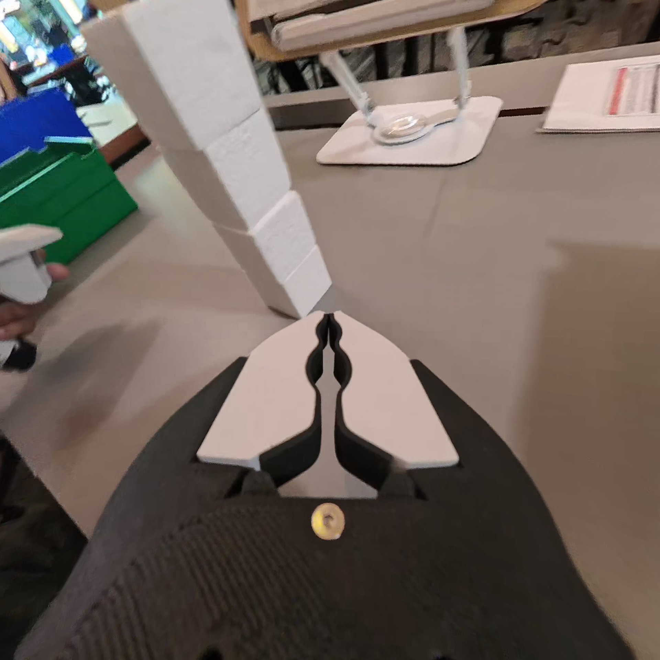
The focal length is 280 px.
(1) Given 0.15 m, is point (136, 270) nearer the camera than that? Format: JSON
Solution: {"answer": false}
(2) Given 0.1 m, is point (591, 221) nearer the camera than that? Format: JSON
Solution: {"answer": false}
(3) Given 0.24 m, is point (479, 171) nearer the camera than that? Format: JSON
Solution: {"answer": false}
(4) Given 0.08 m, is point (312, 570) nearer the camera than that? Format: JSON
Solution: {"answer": true}
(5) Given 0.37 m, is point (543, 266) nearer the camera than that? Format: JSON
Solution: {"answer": true}
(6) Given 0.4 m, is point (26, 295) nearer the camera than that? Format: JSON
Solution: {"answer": true}
